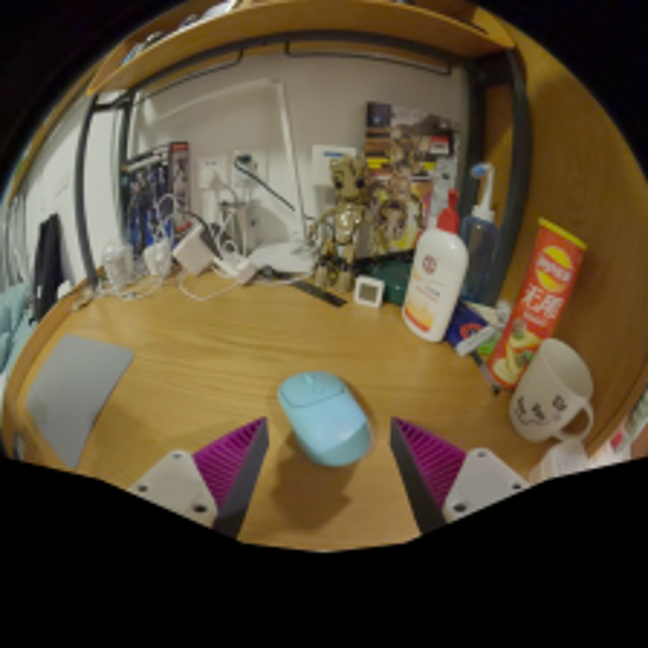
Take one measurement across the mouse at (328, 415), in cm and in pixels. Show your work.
Actual size ≈ 5.7 cm
Endpoints: (296, 432), (356, 402)
Size in the image = √((356 − 296)² + (432 − 402)²) = 67 px
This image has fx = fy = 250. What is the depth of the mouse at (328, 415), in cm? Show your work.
Depth = focal length × actual size ÷ size in the image = 250 × 5.7 ÷ 67 = 21.3 cm
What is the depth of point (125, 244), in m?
0.427
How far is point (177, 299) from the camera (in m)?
0.398
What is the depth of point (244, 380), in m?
0.267
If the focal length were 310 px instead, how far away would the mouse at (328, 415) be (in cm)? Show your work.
Depth = focal length × actual size ÷ size in the image = 310 × 5.7 ÷ 67 = 26.4 cm
